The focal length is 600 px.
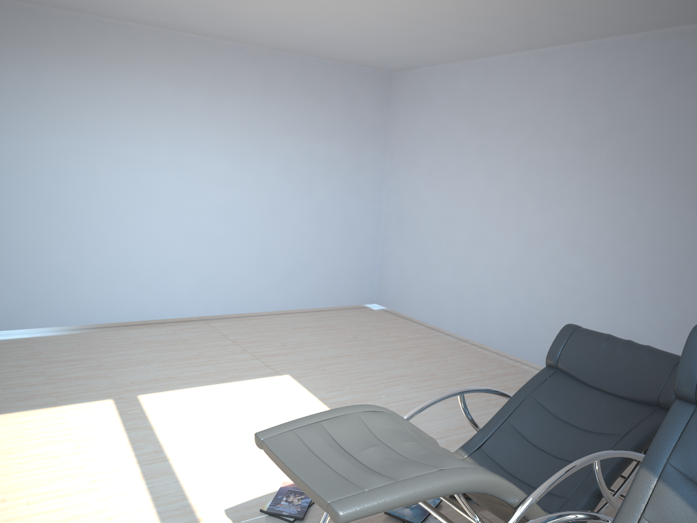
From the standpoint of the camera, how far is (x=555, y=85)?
5.42 m

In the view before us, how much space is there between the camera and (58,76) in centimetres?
542

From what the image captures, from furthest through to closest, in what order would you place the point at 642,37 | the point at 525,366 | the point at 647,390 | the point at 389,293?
the point at 389,293
the point at 525,366
the point at 642,37
the point at 647,390

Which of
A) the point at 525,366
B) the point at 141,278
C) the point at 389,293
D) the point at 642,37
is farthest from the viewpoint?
the point at 389,293

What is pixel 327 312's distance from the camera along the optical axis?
7329 mm

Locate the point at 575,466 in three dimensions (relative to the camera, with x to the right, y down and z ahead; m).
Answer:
(0.86, 0.78, 2.29)

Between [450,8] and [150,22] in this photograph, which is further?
[150,22]

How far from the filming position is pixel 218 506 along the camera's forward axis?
9.87ft

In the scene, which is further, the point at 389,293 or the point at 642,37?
the point at 389,293

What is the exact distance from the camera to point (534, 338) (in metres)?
5.67

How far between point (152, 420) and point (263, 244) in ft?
10.2

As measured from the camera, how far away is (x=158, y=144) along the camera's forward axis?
6000mm

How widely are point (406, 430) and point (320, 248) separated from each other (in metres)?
4.84

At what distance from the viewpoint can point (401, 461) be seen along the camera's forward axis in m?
2.14

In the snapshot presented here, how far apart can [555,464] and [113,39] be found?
5203 millimetres

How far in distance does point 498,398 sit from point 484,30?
3022 mm

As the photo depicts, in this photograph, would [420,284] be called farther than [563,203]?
Yes

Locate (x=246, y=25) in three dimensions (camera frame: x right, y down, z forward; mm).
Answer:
(-926, -2133, 5459)

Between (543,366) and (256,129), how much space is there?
3.81 meters

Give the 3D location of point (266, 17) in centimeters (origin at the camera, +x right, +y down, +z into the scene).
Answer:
(-69, -206, 511)

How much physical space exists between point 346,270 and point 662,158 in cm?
385

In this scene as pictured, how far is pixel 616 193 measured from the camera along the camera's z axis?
4945 millimetres

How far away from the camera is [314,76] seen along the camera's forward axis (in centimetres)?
681
